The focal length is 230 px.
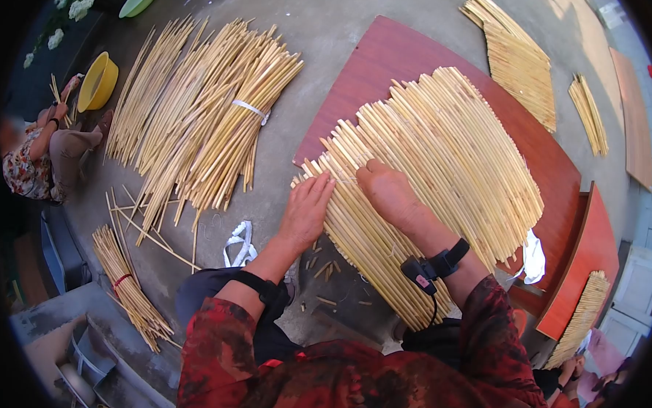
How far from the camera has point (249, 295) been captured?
282mm

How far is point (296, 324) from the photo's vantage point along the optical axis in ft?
2.28

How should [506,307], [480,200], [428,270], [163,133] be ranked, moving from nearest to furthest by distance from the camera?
[506,307] → [428,270] → [480,200] → [163,133]

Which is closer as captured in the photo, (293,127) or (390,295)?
(390,295)

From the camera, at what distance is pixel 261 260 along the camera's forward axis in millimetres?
336

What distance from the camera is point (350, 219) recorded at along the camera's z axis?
44.1 cm

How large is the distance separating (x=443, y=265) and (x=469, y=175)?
0.809 ft

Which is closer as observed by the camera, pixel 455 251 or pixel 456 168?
pixel 455 251

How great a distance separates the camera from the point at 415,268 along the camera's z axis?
1.058ft

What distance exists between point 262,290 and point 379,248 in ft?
0.81

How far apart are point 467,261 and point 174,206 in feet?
2.86

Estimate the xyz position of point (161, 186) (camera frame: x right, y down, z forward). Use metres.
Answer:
(-0.582, -0.057, 0.642)

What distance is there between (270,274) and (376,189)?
0.20m

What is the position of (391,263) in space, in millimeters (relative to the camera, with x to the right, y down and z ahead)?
(134, 123, 440)

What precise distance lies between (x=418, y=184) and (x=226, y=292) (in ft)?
1.30

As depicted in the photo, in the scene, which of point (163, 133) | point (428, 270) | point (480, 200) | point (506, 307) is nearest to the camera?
point (506, 307)

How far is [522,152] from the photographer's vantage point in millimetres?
405

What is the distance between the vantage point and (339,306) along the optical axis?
0.67 metres

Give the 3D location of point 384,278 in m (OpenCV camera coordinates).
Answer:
(0.121, 0.155, 0.442)

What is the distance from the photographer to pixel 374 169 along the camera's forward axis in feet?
1.15

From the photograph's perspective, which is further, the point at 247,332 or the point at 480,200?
the point at 480,200

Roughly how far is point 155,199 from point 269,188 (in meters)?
0.47

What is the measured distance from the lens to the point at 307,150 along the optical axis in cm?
44.5
